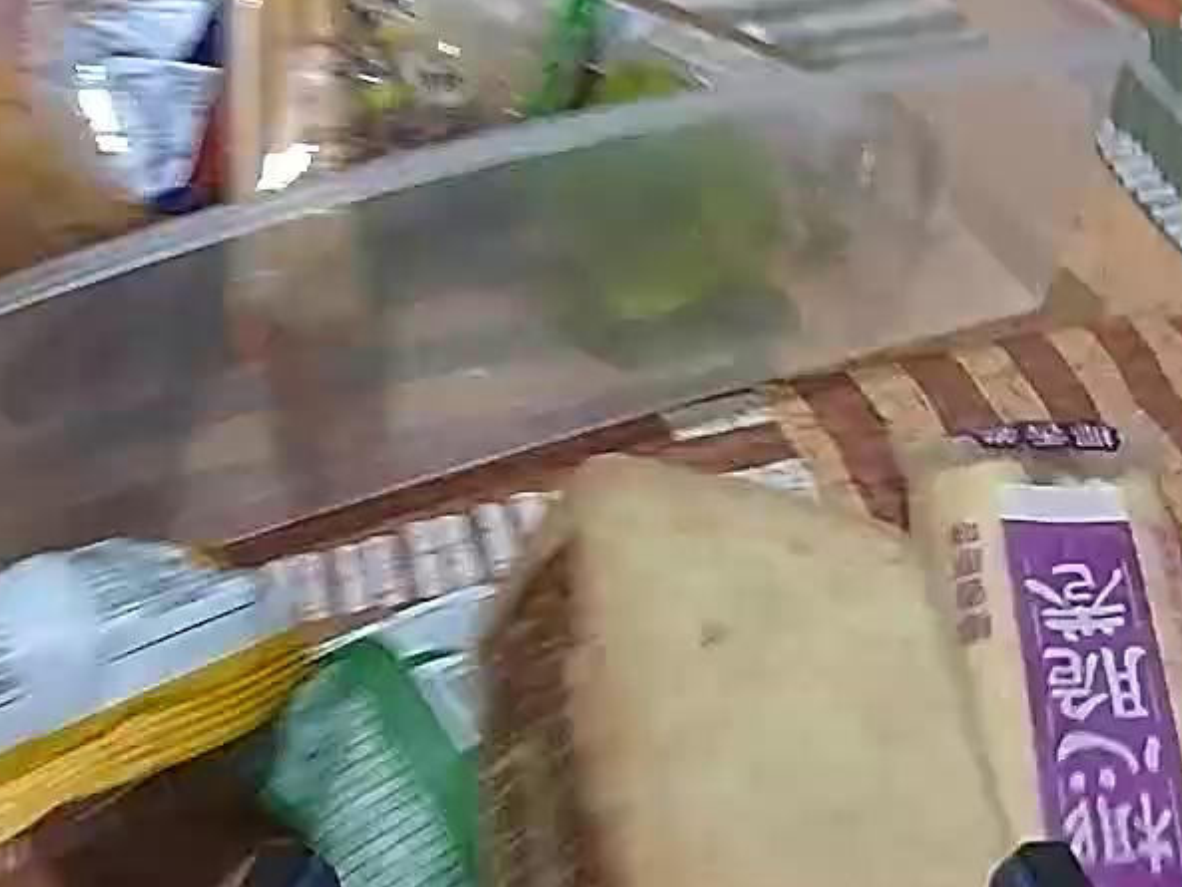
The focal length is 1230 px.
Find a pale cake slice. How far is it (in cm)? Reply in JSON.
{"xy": [730, 778], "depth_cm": 13.5}
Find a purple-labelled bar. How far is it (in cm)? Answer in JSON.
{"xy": [1089, 698], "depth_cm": 16.9}
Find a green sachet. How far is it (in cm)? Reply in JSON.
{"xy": [391, 838], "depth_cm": 15.5}
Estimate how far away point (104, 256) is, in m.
0.17
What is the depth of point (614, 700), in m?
0.14
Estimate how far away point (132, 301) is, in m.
0.17
